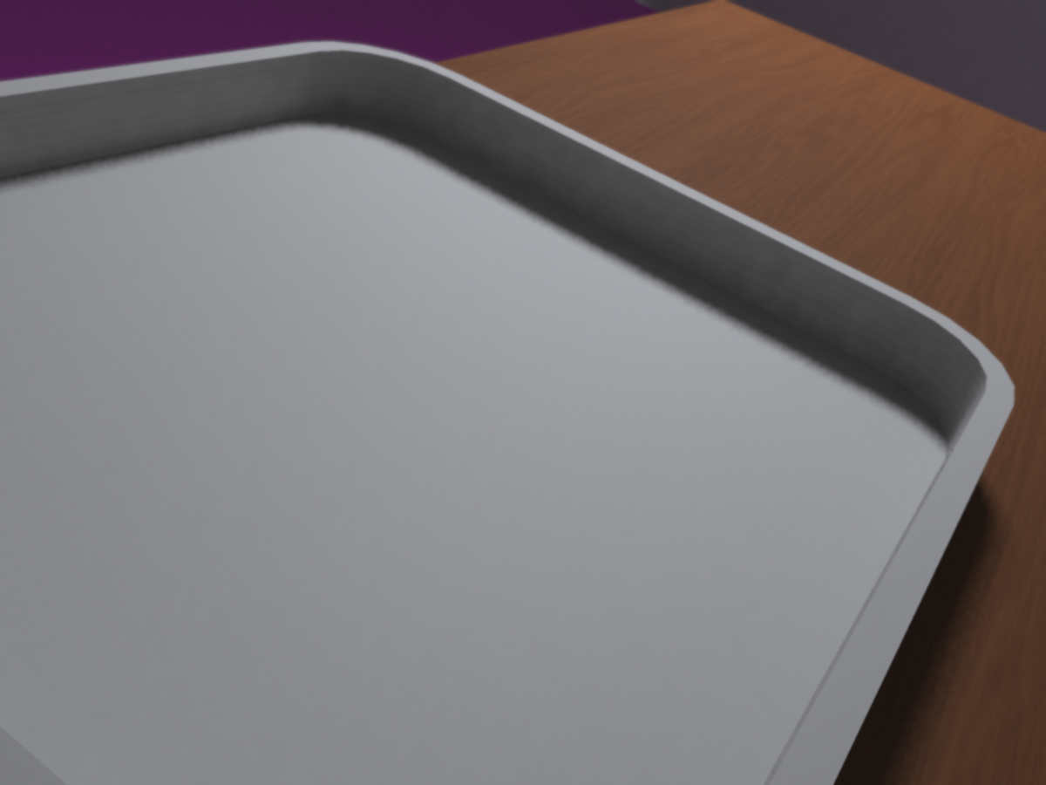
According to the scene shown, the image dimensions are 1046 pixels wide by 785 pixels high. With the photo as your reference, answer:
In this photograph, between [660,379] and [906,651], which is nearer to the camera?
[906,651]

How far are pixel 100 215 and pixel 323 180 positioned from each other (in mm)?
70

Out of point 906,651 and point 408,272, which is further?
point 408,272

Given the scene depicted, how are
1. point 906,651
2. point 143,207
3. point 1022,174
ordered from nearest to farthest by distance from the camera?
point 906,651 → point 143,207 → point 1022,174

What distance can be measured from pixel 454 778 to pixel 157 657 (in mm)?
48

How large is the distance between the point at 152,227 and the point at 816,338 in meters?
0.18

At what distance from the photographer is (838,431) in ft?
0.92

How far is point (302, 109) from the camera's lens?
0.35 m

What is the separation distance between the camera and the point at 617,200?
0.34 m

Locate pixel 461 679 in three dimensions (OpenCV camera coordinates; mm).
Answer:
(-10, 46, 177)

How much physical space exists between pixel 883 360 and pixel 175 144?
20.9cm

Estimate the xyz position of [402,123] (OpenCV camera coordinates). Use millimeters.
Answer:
(-40, -90, 370)

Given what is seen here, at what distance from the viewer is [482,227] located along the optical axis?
320 mm

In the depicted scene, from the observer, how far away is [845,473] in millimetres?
263

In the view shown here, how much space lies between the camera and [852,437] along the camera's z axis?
278 mm

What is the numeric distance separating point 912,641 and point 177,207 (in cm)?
20.0

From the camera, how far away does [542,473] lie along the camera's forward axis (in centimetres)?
22.9

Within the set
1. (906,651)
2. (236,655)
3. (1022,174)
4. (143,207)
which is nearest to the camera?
(236,655)

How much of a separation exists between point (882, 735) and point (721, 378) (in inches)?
4.33

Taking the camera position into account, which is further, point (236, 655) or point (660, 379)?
point (660, 379)

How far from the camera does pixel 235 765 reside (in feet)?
0.50

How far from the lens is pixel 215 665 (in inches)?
6.52

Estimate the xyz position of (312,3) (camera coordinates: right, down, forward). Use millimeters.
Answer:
(-673, -1244, 3530)
